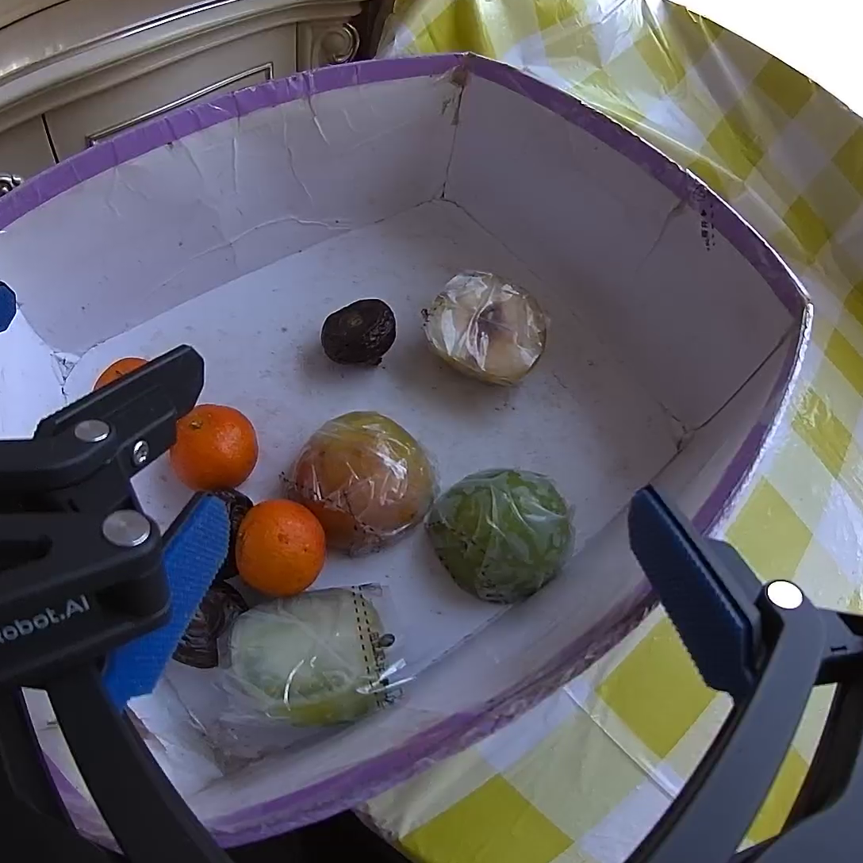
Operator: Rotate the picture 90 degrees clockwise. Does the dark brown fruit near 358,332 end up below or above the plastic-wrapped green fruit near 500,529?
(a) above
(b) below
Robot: (a) above
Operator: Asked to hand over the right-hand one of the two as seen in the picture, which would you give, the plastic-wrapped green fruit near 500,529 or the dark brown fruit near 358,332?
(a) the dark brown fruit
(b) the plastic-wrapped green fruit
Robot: (b) the plastic-wrapped green fruit
